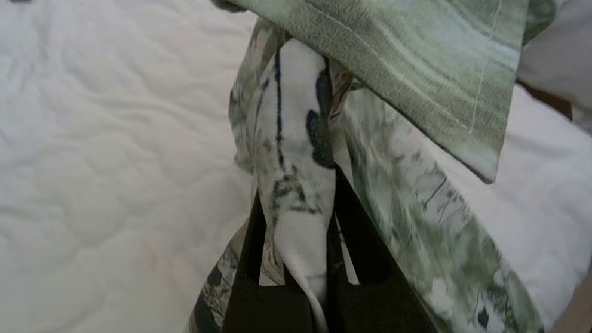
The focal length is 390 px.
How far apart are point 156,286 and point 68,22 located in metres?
0.463

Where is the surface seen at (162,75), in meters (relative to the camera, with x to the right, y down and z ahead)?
(-0.196, -0.133, 0.564)

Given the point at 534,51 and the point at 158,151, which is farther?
the point at 534,51

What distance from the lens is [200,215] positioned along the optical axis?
0.447 m

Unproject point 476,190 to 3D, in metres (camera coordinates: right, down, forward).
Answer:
(0.231, 0.032, 0.521)

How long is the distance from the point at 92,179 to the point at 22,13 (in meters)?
0.357

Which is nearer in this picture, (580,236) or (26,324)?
(26,324)

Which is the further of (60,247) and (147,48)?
(147,48)

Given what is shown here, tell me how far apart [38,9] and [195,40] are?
10.59 inches

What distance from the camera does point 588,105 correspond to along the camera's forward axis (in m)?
1.067

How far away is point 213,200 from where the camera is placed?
458 millimetres

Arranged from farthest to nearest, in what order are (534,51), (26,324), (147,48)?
(534,51) → (147,48) → (26,324)

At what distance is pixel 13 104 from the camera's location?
0.512 meters

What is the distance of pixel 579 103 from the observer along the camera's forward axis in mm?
1078

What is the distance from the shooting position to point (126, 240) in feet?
1.403

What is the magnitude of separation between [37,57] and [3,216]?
0.264 metres

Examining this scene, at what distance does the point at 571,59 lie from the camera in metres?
1.030

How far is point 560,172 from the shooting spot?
0.565 meters

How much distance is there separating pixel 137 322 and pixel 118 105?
0.296 m

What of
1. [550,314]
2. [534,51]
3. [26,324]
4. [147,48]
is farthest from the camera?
[534,51]

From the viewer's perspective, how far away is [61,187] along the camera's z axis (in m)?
0.453

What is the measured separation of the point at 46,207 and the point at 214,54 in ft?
1.048

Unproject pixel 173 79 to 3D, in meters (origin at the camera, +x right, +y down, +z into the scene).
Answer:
(-0.179, -0.126, 0.562)
